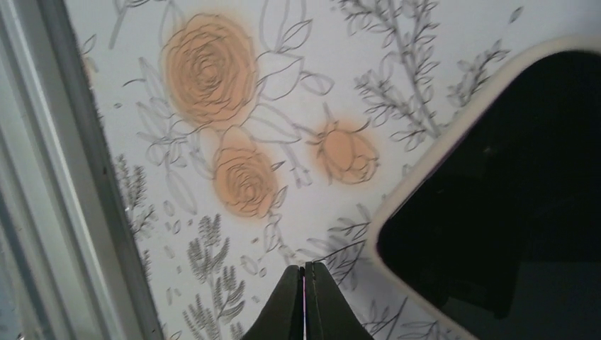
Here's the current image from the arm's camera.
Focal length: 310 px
Give me the range from the camera to the black slab @ x=511, y=212.
A: 4.9 cm
B: 7.9 cm
B: 7.9 cm
The spot at pixel x=49, y=67 vs the spot at pixel x=501, y=142: is the first one nearer the camera?
A: Yes
B: No
B: No
The spot at pixel x=322, y=18 and the spot at pixel x=97, y=120: which is further from the camera?
A: the spot at pixel x=97, y=120
B: the spot at pixel x=322, y=18
A: the spot at pixel x=97, y=120
Checking: how far is the spot at pixel x=250, y=180 from my camera right now?
A: 11.2 cm
B: 2.6 cm
C: 23.1 cm
D: 5.4 cm
A: 11.2 cm
Depth reading at the spot at pixel x=373, y=130?
A: 15.1 cm
B: 24.4 cm
C: 9.3 cm
D: 5.7 cm
C: 9.3 cm
how far away is the spot at pixel x=427, y=42 from the camera in this shot
A: 14.4 cm
B: 44.4 cm
C: 25.3 cm
D: 8.2 cm
D: 8.2 cm
What's the length of the vector from the black slab @ x=511, y=212 to the spot at pixel x=322, y=18?
A: 4.9 cm
B: 7.6 cm
B: 7.6 cm
